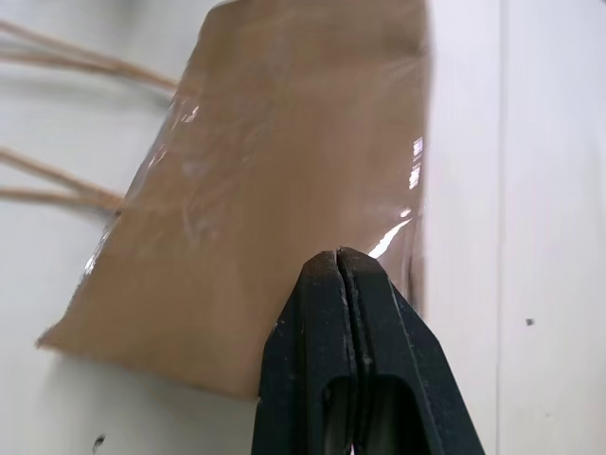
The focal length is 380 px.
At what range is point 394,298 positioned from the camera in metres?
0.07

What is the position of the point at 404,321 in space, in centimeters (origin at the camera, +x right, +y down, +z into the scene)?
(1.9, 1.7, 6.8)

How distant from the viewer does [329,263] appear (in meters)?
0.08

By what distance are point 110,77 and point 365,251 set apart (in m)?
0.14

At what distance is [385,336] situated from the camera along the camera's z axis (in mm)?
62

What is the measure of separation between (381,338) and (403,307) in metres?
0.01

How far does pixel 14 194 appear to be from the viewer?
140 millimetres

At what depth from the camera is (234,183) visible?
120mm

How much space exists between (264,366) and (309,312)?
0.01 metres

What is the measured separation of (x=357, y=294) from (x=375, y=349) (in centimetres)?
1.3

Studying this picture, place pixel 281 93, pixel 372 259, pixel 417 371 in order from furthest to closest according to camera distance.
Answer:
pixel 281 93
pixel 372 259
pixel 417 371

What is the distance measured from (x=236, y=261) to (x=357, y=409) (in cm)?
5.8

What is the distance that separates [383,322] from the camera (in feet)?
0.21

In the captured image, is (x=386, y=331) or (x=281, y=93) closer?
(x=386, y=331)

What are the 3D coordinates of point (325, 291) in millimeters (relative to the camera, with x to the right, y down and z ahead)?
(5, 12, 72)

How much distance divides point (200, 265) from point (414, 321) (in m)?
0.06

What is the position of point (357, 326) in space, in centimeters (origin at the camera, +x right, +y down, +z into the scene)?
(1.0, 1.7, 6.5)

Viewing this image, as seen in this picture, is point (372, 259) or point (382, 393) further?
point (372, 259)

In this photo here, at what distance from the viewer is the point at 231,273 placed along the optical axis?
0.11 meters

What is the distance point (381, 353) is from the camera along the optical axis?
60 millimetres

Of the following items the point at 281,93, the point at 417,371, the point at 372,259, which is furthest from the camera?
the point at 281,93

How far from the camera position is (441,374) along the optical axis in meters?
0.06
